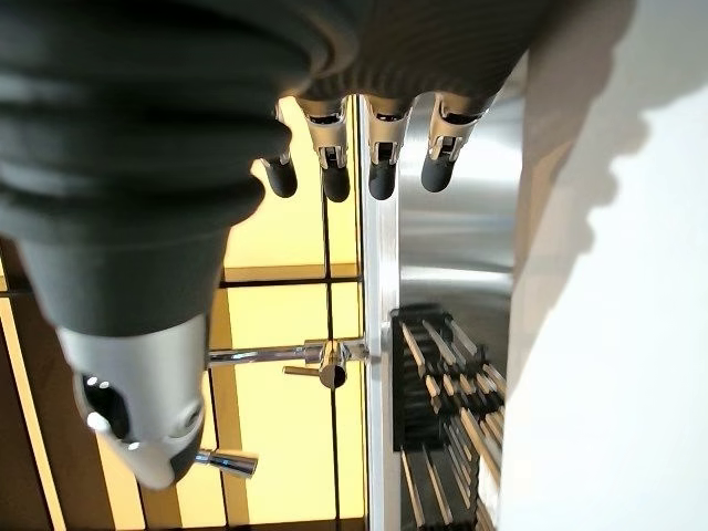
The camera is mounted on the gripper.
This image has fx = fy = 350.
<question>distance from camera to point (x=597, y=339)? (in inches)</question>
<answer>around 3.3 inches</answer>
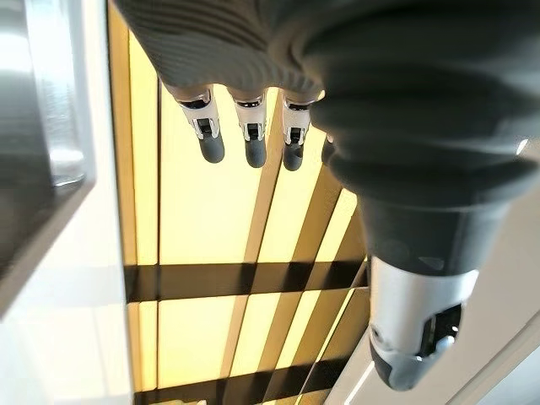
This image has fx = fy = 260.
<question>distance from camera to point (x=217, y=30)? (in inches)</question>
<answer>around 2.4 inches</answer>
